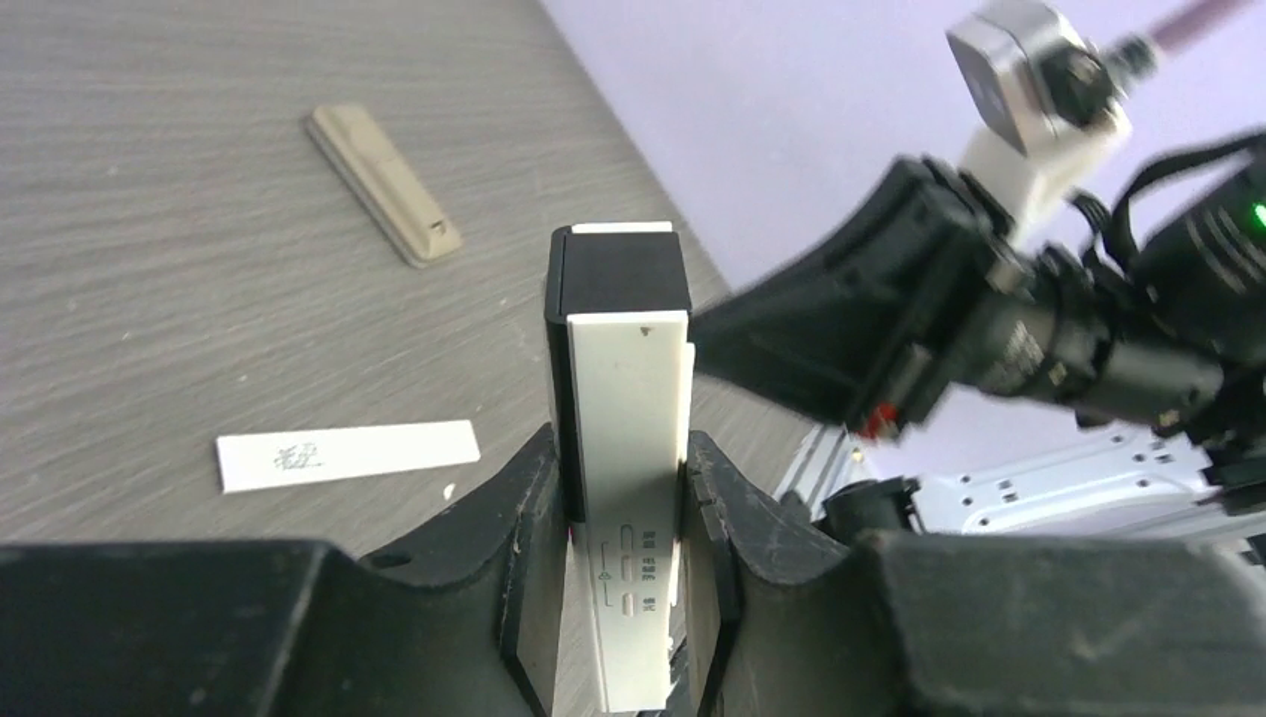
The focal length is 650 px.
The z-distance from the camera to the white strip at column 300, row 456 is 34.2 cm.
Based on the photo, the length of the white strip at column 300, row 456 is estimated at 14.8 cm.
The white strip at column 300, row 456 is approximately 2.7 cm in width.
